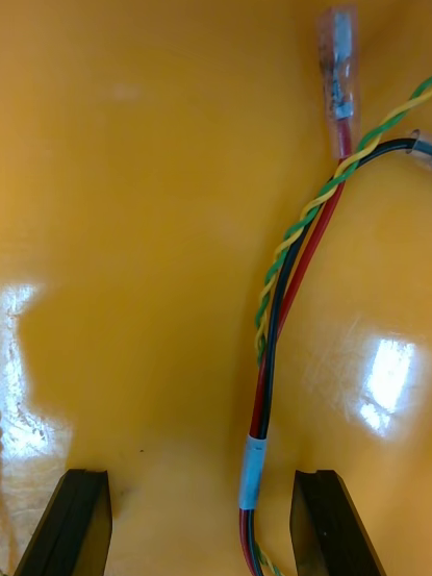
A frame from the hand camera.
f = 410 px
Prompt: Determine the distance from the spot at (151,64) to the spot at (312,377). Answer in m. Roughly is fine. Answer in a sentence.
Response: Between the spot at (151,64) and the spot at (312,377), the distance is 0.07 metres.

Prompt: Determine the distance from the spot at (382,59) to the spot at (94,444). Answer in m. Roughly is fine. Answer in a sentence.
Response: Between the spot at (382,59) and the spot at (94,444), the distance is 0.10 metres.

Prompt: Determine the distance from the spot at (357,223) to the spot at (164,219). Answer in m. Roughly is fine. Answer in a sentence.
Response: Between the spot at (357,223) and the spot at (164,219), the distance is 0.04 metres.

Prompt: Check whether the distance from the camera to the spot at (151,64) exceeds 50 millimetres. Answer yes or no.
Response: yes

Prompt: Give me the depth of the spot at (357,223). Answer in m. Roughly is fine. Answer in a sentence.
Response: From the lens, the spot at (357,223) is about 0.08 metres away.

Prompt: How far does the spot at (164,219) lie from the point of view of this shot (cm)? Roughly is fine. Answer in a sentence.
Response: Measured from the camera, the spot at (164,219) is 8 centimetres away.

